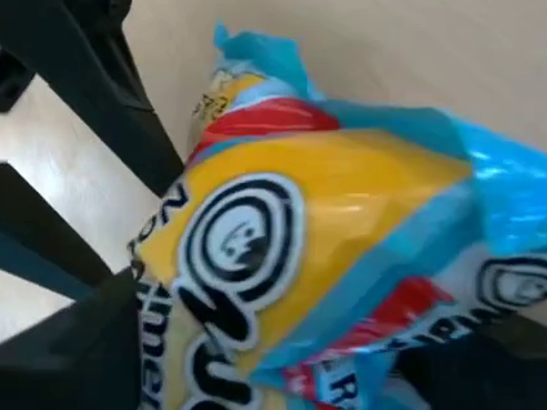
Operator: Along the viewing direction, how far away is the spot at [32, 289]?
[A] 20 inches
[B] 13 inches
[C] 9 inches
Robot: [C]
Operator: What distance separates the spot at [62, 48] from the camera?
[A] 1 inch
[B] 4 inches
[C] 2 inches
Robot: [B]
Operator: What's the camera's distance to the spot at [62, 165]?
[A] 19 inches
[B] 2 inches
[C] 9 inches
[D] 4 inches
Robot: [C]
